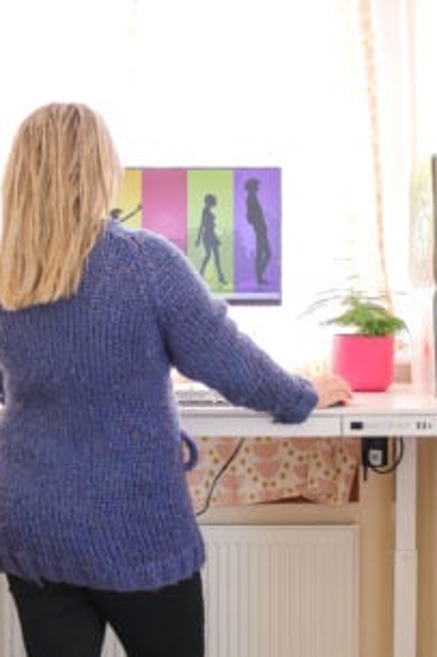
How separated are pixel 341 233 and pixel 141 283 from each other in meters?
1.09

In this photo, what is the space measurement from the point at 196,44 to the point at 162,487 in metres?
1.33

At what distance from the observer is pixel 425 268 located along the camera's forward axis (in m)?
2.87

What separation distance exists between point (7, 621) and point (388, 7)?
176 cm

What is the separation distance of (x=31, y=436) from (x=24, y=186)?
43cm

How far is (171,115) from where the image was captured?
3.08 meters

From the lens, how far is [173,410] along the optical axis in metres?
2.21

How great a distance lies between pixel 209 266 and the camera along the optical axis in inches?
120

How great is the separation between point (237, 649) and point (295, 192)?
44.3 inches

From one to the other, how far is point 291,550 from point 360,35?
1.25 metres

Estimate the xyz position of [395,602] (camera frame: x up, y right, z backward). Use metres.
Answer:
(-0.61, 0.40, -2.85)

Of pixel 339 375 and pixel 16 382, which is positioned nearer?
pixel 16 382

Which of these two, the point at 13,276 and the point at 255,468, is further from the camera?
the point at 255,468

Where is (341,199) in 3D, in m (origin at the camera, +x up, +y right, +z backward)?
(0.32, 0.30, -3.07)

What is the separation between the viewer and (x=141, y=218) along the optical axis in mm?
3016

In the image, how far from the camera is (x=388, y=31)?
3071 mm

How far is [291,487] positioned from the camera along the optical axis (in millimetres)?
3075

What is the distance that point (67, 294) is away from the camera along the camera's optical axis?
6.77ft

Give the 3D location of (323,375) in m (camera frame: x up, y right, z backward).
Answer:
(-0.10, 0.23, -2.78)

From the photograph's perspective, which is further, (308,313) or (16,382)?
(308,313)

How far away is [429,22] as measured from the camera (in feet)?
9.41
